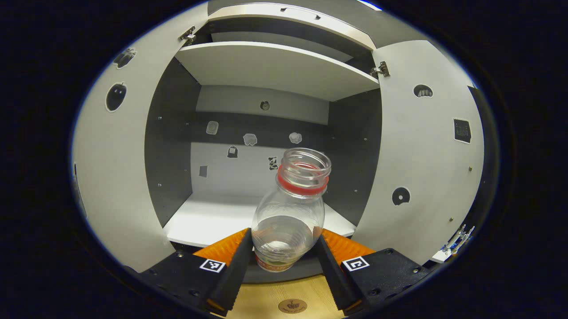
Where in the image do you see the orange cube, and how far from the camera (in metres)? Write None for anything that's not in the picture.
None
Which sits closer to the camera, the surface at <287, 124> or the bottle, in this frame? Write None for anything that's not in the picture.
The bottle, by the look of it.
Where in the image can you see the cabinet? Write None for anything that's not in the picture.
<248, 217>
